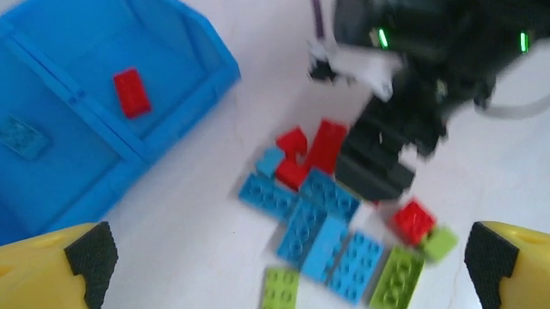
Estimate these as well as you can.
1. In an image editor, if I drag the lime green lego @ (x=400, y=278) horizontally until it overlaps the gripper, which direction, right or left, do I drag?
Left.
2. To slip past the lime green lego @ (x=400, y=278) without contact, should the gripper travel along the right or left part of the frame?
Left.
